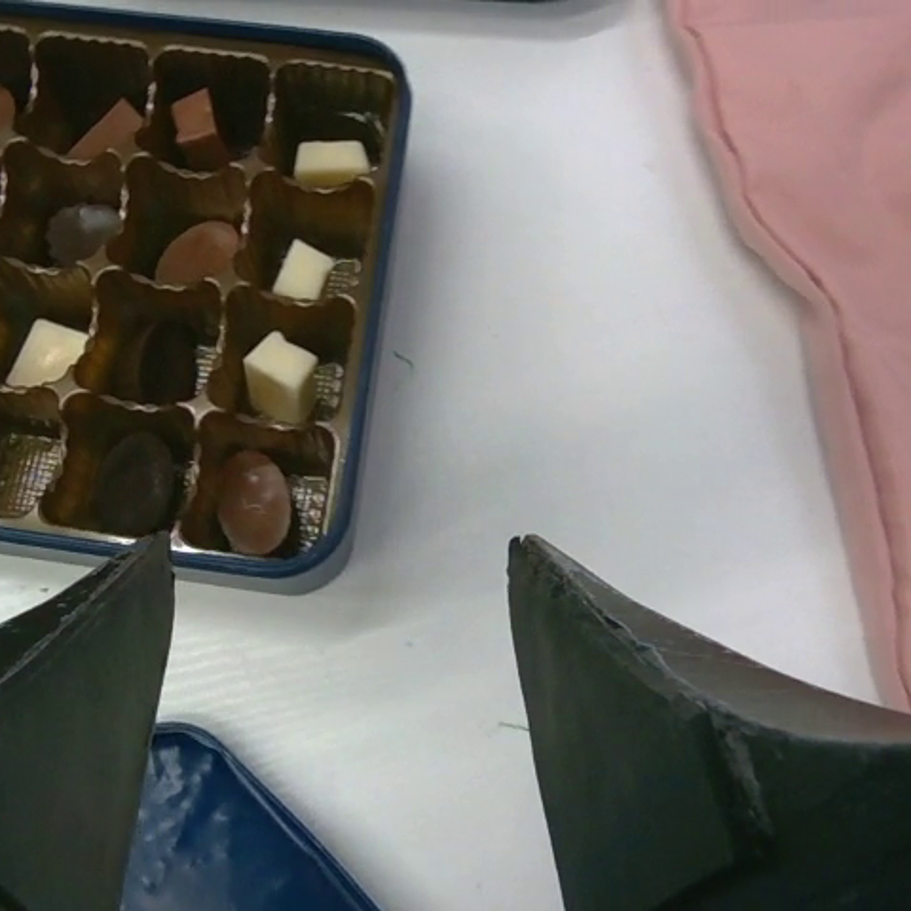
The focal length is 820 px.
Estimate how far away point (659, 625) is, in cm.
10.0
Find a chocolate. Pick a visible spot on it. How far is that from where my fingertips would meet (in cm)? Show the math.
Where the fingertips would meet: at (338, 551), depth ≈ 15.0 cm
Chocolate: at (253, 498), depth ≈ 27.0 cm
Forward = object depth - fingertip depth = 27.0 - 15.0 = 12.0 cm
Right of the fingertips ≈ -2.9 cm
Down from the fingertips ≈ -0.4 cm
Total distance = √(forward² + right² + down²) = √(12.0² + (-2.9)² + (-0.4)²) = 12.4 cm
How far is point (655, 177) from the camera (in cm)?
32.5
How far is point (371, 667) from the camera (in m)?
0.28
